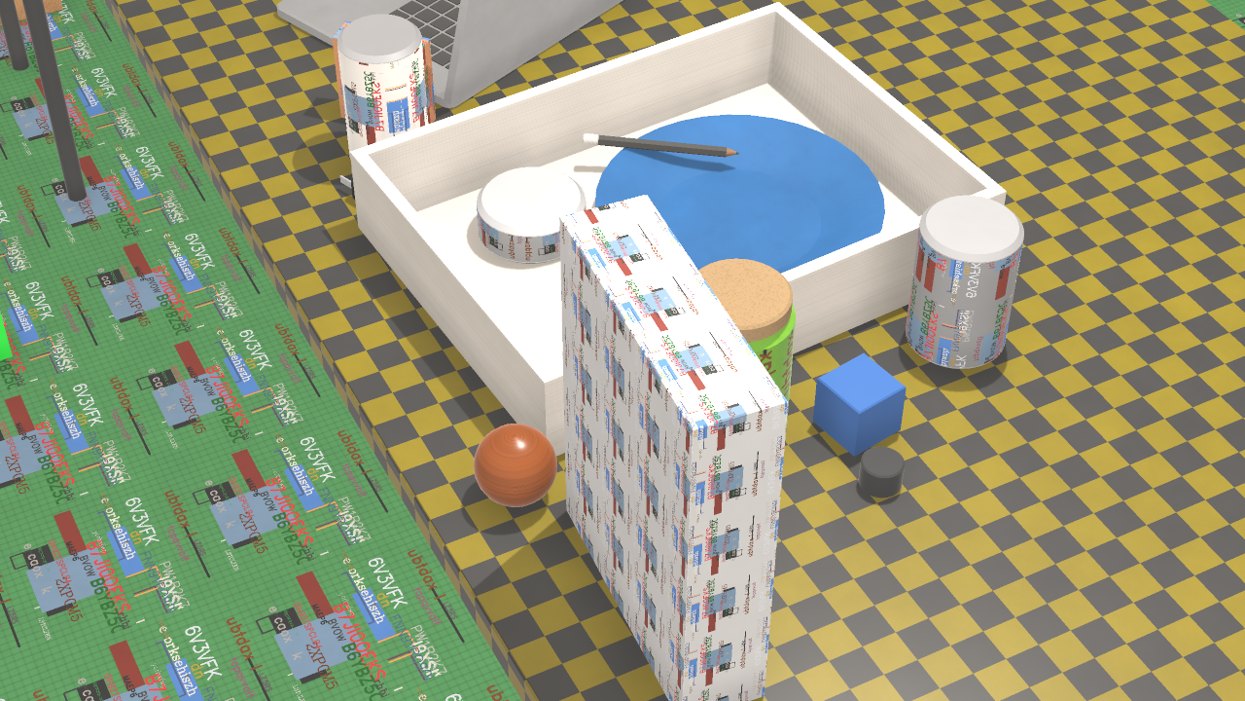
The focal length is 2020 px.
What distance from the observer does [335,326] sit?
1.518 m

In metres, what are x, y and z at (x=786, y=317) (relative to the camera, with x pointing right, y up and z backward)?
(0.109, 0.022, -1.342)

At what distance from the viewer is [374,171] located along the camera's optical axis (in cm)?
153.4

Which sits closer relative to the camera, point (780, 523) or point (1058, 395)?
point (780, 523)

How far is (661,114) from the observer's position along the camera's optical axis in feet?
5.566

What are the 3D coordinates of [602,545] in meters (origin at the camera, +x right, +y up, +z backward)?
(-0.013, -0.127, -1.315)

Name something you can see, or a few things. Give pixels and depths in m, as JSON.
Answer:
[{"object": "box", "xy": [669, 452], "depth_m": 1.123}]

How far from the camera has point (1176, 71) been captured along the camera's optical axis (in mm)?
1763

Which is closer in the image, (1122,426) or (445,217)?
(1122,426)

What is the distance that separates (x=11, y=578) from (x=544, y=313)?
1275mm

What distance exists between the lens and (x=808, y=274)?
1.449m

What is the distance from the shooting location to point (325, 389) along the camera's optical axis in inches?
109.77

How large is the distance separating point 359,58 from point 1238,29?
2.612 ft

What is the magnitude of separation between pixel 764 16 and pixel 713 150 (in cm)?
13.9

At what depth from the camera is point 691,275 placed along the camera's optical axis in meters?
1.166

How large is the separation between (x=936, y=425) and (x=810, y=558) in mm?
159

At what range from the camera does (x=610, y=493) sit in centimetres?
126.3

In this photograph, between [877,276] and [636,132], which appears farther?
[636,132]
